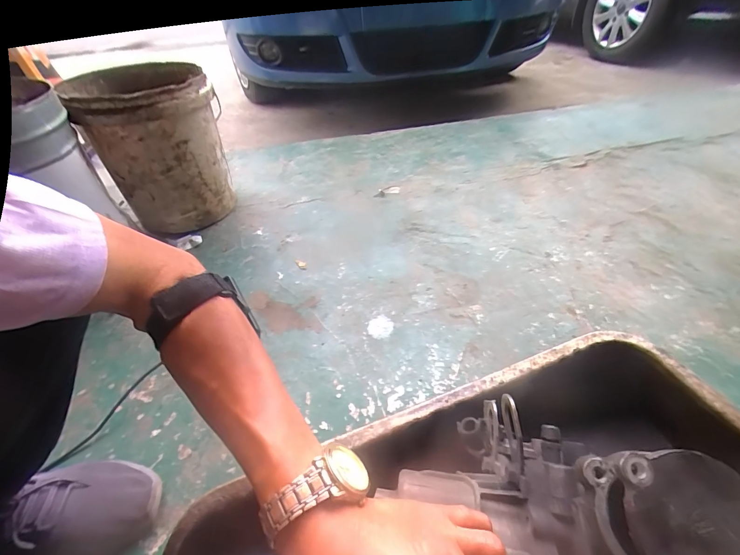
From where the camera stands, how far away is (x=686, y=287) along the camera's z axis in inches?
26.03

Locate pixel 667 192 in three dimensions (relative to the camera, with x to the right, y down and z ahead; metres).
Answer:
(0.758, -0.218, 0.892)

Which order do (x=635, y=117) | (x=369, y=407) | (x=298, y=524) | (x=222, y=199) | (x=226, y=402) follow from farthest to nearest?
1. (x=635, y=117)
2. (x=222, y=199)
3. (x=369, y=407)
4. (x=226, y=402)
5. (x=298, y=524)

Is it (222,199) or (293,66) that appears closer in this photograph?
(222,199)

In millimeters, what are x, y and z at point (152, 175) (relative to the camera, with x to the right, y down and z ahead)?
(-444, -209, 715)

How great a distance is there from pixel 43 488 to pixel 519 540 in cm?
51.5

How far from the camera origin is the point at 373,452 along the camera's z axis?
39.5 cm

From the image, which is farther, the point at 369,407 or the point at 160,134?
the point at 160,134

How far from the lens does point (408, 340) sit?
615 millimetres

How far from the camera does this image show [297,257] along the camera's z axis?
78.3 cm

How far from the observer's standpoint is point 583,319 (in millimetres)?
624

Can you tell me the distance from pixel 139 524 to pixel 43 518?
0.10 m

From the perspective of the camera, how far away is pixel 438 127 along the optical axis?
1155 mm

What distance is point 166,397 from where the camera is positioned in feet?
1.81

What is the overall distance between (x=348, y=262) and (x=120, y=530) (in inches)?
21.37

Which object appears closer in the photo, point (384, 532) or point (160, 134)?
point (384, 532)

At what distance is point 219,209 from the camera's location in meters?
0.84

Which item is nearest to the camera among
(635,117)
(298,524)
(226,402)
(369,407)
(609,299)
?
(298,524)

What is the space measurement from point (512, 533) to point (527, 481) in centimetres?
3.7

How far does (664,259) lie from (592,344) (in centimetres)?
40.7

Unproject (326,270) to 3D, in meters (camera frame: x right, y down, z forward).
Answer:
(-0.092, -0.014, 0.750)

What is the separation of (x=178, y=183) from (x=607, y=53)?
2.26 metres

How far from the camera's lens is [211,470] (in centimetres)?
47.6
